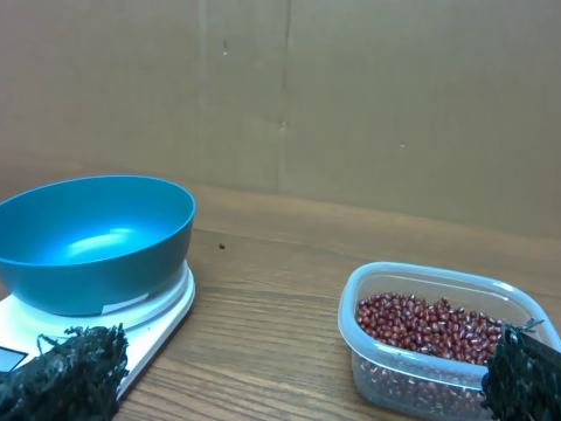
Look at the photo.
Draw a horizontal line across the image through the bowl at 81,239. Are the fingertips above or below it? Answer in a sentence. In the image, the fingertips are below the bowl at 81,239.
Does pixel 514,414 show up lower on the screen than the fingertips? Yes.
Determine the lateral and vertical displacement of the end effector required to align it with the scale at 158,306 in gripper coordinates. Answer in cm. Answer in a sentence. To center the scale at 158,306 on the tool axis, the gripper moves 13.1 centimeters to the left and 13.7 centimeters down.
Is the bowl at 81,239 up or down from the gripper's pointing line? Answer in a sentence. In gripper coordinates, the vertical direction toward the bowl at 81,239 is down.
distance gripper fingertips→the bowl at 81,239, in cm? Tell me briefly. Distance from the fingertips to the bowl at 81,239: 36.7 centimeters.
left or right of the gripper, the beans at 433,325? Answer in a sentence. In the photo, the beans at 433,325 are found to the right of the gripper.
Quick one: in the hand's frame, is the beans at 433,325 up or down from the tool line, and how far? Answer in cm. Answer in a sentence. The gripper's vertical error to the beans at 433,325, expressed in its own frame, is 14.2 centimeters down.
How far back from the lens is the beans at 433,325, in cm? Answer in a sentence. Measured from the camera, the beans at 433,325 are 30.6 centimeters away.
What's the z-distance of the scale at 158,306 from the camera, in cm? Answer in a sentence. The photo places the scale at 158,306 at a depth of 31.9 centimeters.
